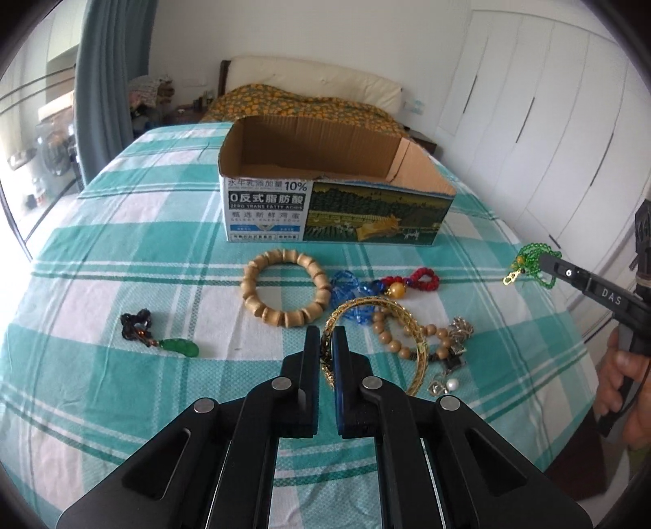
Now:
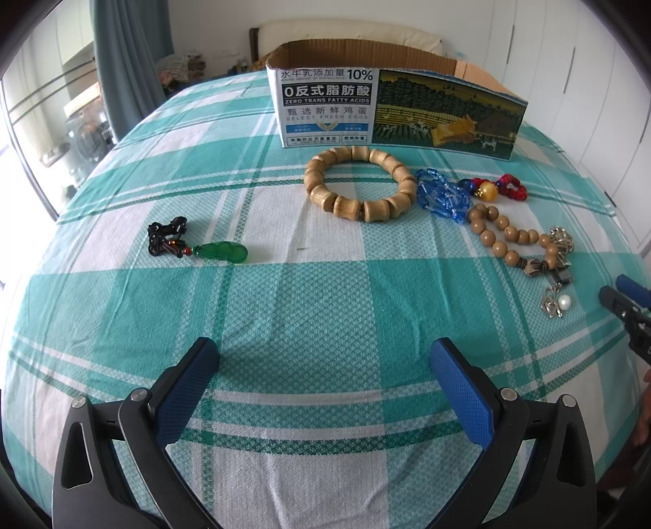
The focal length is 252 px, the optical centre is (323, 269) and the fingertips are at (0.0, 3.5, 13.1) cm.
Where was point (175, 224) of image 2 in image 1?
[142, 317]
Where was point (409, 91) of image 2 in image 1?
[338, 199]
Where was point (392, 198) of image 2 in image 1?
[307, 308]
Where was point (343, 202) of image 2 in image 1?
[269, 314]
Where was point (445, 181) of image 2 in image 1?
[359, 283]
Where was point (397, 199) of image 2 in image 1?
[311, 310]
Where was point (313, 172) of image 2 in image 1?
[248, 281]
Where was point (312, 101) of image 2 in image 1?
[253, 206]
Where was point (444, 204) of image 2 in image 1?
[351, 309]
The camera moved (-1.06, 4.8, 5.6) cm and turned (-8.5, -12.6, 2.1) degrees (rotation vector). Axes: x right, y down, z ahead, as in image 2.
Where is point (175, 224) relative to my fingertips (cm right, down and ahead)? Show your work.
Match in image 1: (142, 317)
Lens distortion: too large to triangulate
Estimated depth ≈ 14.7 cm
Right of the camera ≈ -9.9 cm
Down from the camera ≈ -3.0 cm
Offset = (right, down, depth) - fingertips = (-9.9, -3.0, 14.7) - (0.0, 3.5, 13.1) = (-9.9, -6.5, 1.6) cm
Between the fingers? no
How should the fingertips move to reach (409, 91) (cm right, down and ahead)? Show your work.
Match in image 1: (338, 199)
Lens distortion: too large to triangulate
Estimated depth ≈ 17.1 cm
Right of the camera ≈ 7.6 cm
Down from the camera ≈ -15.7 cm
Offset = (right, down, depth) - fingertips = (7.6, -15.7, 17.1) - (0.0, 3.5, 13.1) = (7.6, -19.2, 4.0) cm
Between the fingers? no
